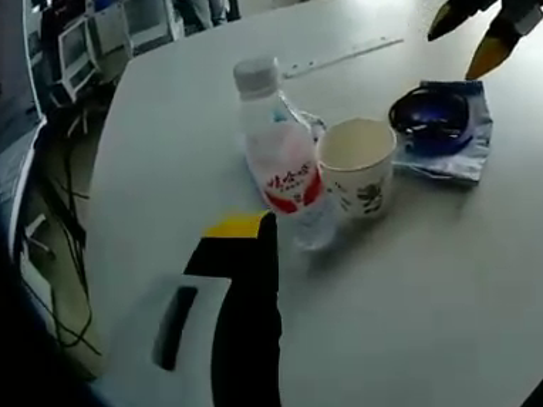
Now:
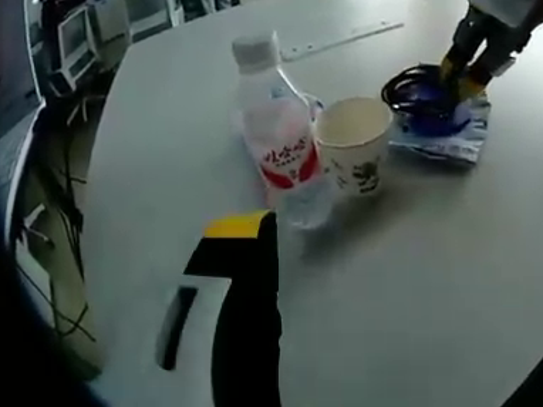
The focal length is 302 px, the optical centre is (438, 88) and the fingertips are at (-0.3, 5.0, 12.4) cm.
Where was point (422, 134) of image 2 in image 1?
[426, 153]
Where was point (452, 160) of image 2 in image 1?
[455, 179]
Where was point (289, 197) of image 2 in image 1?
[293, 220]
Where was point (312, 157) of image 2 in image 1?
[315, 180]
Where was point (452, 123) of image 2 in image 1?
[456, 141]
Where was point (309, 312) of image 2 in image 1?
[315, 329]
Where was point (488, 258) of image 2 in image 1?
[492, 274]
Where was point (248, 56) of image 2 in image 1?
[249, 83]
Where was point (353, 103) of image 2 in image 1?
[355, 125]
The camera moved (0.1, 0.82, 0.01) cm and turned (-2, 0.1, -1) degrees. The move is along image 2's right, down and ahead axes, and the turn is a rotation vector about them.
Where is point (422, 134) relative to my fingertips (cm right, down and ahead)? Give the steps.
In image 1: (426, 153)
Lens distortion: small
Without the rotation = (426, 153) rotated by (2, -0.1, 1) degrees = (425, 142)
Shift in y = 142 − 134 = 8 px, too small to triangulate
Depth by eye ≈ 35.5 cm
Right of the camera = (x − centre x) × depth ÷ focal length = (422 − 438) × 35.5 ÷ 302 = -1.9 cm
Down from the camera = (y − centre y) × depth ÷ focal length = (134 − 88) × 35.5 ÷ 302 = 5.4 cm
Offset = (right, down, depth) − fingertips = (-1.9, 5.4, 35.5) − (-0.3, 5.0, 12.4) = (-1.6, 0.4, 23.1) cm
Would the fingertips close on that exact spot? no
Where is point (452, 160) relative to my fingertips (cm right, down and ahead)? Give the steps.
In image 1: (455, 179)
Lens distortion: small
Without the rotation = (455, 179) rotated by (2, -0.1, 1) degrees = (453, 168)
Shift in y = 168 − 160 = 8 px, too small to triangulate
Depth by eye ≈ 32.2 cm
Right of the camera = (x − centre x) × depth ÷ focal length = (452 − 438) × 32.2 ÷ 302 = 1.5 cm
Down from the camera = (y − centre y) × depth ÷ focal length = (160 − 88) × 32.2 ÷ 302 = 7.7 cm
Offset = (right, down, depth) − fingertips = (1.5, 7.7, 32.2) − (-0.3, 5.0, 12.4) = (1.8, 2.7, 19.8) cm
Would the fingertips close on that exact spot? no
